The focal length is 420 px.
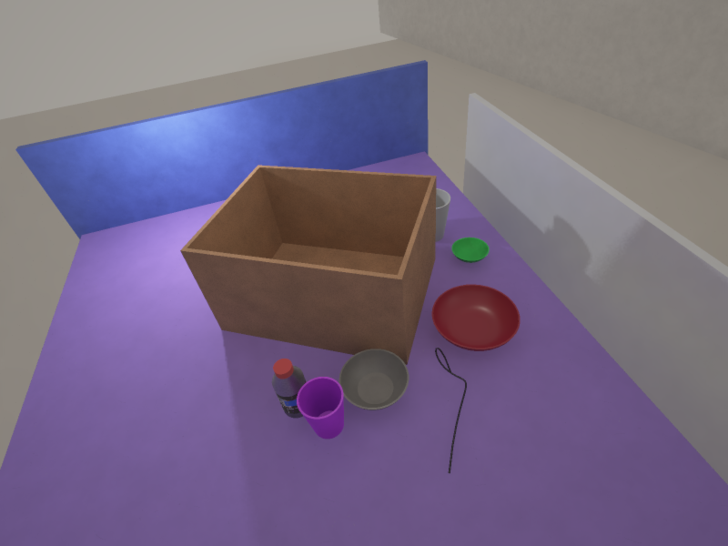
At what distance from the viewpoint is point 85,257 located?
1140 mm

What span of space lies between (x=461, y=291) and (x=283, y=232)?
46.9cm

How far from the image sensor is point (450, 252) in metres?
1.000

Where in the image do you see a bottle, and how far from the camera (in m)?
(288, 386), 0.673 m

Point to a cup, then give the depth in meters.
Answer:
(322,403), 0.716 meters

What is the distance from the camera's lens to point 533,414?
2.265 feet

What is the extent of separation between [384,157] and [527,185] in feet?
1.461

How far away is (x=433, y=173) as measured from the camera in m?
1.267

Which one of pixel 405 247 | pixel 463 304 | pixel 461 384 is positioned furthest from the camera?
pixel 405 247

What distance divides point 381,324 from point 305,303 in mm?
140

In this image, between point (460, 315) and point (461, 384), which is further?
point (460, 315)

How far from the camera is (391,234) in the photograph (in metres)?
0.965

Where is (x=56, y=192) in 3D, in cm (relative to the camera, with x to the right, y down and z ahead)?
(-81.7, -21.4, 113.0)

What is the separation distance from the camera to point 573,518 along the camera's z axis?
0.578m

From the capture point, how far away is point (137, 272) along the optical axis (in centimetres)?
107.0

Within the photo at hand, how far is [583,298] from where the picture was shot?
1036mm

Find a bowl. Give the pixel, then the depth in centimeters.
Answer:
[470, 249], 99.4 centimeters

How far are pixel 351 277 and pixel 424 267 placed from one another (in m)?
0.225

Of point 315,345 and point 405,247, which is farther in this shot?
point 405,247

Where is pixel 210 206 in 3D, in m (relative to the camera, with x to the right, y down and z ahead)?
(-0.457, -0.199, 1.265)
